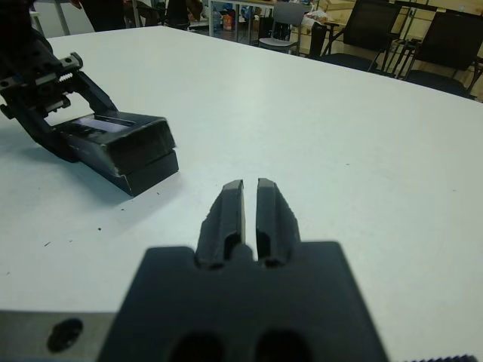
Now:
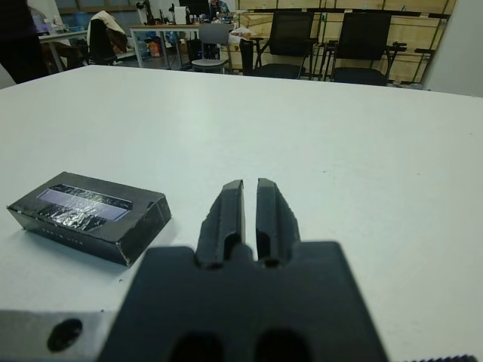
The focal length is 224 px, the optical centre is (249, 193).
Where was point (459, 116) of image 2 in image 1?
out of view
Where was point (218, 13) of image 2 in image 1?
out of view
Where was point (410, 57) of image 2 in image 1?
out of view
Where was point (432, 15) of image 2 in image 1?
out of view
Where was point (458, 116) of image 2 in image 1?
out of view
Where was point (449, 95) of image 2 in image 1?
out of view
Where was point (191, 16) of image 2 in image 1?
out of view
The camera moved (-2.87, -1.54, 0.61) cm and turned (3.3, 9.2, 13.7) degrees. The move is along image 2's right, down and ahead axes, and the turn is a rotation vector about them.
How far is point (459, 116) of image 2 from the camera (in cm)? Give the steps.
Match in image 1: out of view, so can't triangulate
Depth by eye: about 38.2 cm
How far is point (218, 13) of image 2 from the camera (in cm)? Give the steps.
Match in image 1: out of view, so can't triangulate
Depth by eye: about 280.8 cm
